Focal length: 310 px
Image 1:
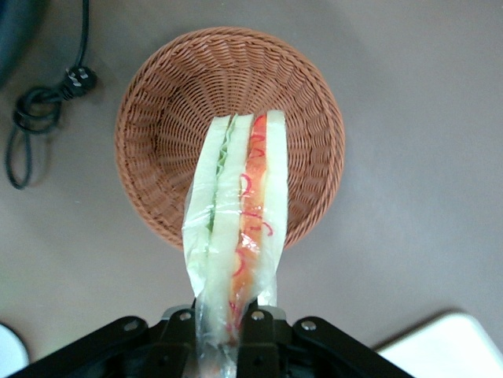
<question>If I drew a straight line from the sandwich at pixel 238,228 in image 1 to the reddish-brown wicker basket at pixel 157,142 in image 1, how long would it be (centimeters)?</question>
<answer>~32.9 cm</answer>
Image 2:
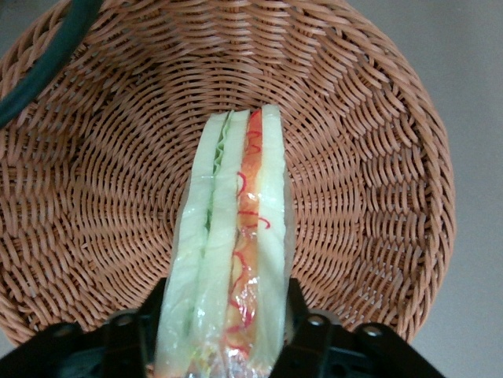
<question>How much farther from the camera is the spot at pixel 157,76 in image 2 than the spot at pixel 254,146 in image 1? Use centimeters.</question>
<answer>3.2 cm</answer>
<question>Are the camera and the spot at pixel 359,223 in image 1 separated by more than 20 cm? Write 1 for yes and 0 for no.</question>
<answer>1</answer>
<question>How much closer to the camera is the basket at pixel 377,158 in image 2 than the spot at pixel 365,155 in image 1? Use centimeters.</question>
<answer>21.0 cm</answer>
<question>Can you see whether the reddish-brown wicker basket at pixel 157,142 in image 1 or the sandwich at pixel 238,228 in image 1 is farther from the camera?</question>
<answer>the reddish-brown wicker basket</answer>
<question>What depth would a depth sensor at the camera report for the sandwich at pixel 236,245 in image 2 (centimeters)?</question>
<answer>~13.3 cm</answer>
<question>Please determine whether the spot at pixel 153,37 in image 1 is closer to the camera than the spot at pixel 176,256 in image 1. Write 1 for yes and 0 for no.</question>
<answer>1</answer>
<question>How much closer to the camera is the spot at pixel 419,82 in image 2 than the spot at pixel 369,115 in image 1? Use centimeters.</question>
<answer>23.5 cm</answer>
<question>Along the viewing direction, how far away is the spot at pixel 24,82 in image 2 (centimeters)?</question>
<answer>~14.1 cm</answer>
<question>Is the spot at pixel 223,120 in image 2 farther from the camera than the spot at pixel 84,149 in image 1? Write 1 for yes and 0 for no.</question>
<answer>0</answer>
